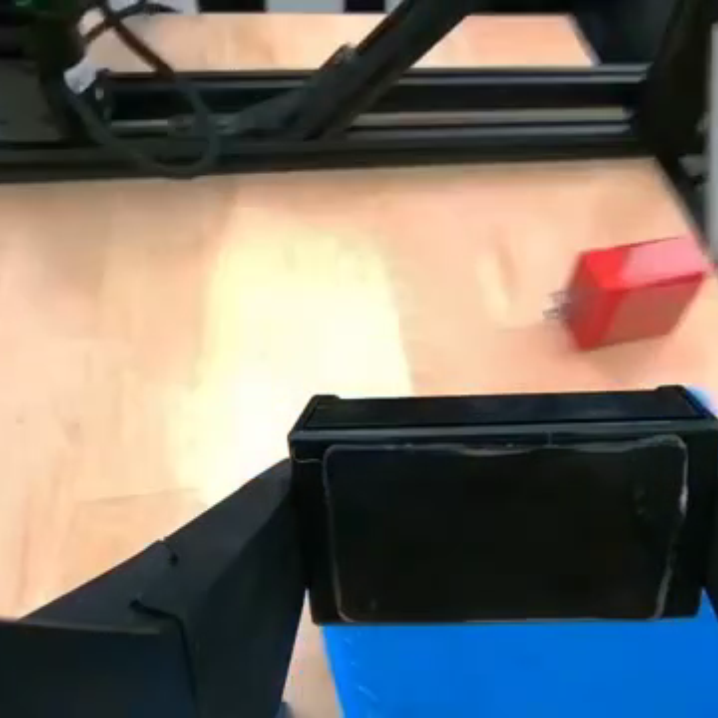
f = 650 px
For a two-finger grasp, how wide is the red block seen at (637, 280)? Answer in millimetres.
64
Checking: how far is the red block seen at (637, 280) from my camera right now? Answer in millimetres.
292
